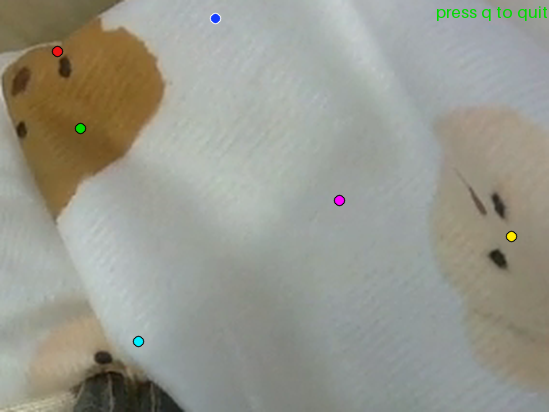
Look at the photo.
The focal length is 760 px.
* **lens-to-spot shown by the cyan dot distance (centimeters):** 11.9
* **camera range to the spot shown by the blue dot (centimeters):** 13.1
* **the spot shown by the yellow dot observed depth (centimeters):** 11.3
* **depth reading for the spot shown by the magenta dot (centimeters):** 12.3
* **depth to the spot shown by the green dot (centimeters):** 12.7
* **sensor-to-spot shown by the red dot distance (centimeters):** 12.9
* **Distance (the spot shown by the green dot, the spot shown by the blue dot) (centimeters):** 2.9
